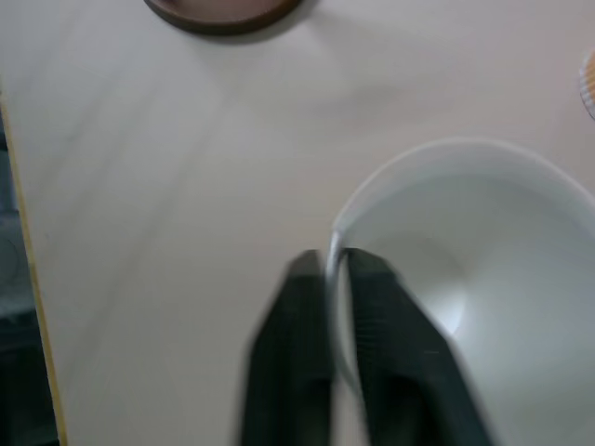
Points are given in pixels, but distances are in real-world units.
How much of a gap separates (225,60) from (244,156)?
53 millimetres

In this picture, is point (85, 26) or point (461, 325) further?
point (85, 26)

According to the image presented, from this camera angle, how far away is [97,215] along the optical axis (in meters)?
0.176

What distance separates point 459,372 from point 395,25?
18.4 cm

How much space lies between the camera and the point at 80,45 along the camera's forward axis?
0.189 m

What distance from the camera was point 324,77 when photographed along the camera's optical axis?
18.6 centimetres

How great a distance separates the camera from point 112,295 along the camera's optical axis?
17.1 cm

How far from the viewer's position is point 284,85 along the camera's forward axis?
186mm

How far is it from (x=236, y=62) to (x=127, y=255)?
0.111 metres

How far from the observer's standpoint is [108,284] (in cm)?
17.1

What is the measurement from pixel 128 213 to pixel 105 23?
10.4 cm

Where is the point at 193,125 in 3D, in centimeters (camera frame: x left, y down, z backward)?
(5.0, -4.9, -18.3)

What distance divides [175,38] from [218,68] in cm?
2.9

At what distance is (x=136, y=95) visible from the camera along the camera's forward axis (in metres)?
0.185

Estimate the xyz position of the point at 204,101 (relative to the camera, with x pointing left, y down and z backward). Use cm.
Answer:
(4.5, -6.2, -18.5)

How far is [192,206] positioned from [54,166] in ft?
0.239

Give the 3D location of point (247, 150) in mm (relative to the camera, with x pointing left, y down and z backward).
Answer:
(23, -36, -181)

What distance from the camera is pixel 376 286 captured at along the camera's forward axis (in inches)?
2.99

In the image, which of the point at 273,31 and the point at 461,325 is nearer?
the point at 461,325

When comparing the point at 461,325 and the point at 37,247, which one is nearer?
the point at 461,325

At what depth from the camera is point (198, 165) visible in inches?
7.07
